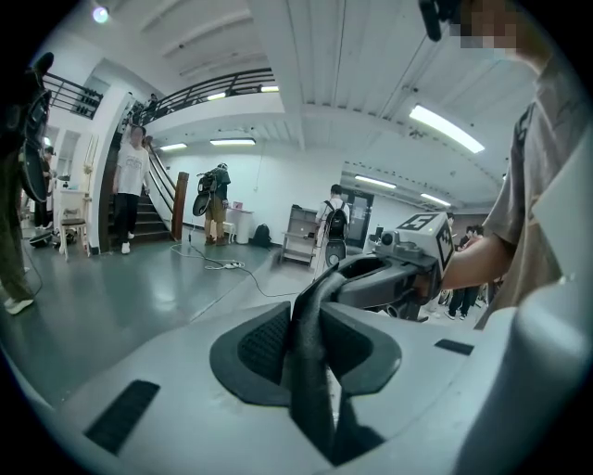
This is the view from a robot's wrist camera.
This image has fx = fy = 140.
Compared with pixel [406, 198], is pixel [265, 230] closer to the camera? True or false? true
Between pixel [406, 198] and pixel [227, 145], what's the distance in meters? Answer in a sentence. The segment joining pixel [406, 198] and pixel [227, 145] has a length of 6.79 m.
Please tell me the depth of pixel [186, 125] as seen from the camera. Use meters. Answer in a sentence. The camera sees pixel [186, 125] at a depth of 2.10 m.
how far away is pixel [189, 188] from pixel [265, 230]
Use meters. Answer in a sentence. The distance separating pixel [265, 230] and pixel [189, 188] is roughly 2.84 m.
